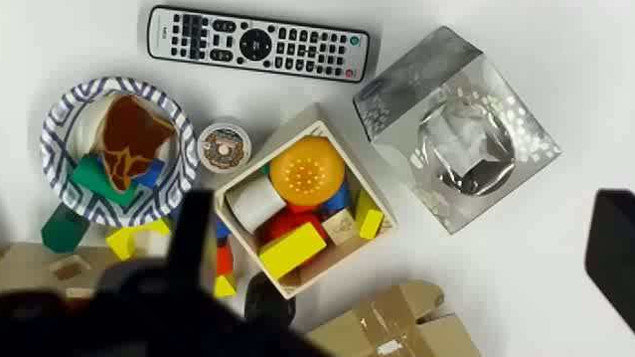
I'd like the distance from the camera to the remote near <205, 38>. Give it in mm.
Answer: Approximately 675 mm.
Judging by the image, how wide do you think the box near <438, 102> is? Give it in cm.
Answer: Approximately 11.2 cm.
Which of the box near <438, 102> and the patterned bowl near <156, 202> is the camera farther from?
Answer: The patterned bowl.
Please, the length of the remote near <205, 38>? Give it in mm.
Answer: Approximately 207 mm.
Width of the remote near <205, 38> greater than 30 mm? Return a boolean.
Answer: True
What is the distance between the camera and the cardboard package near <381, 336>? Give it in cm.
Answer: Approximately 73.1 cm.
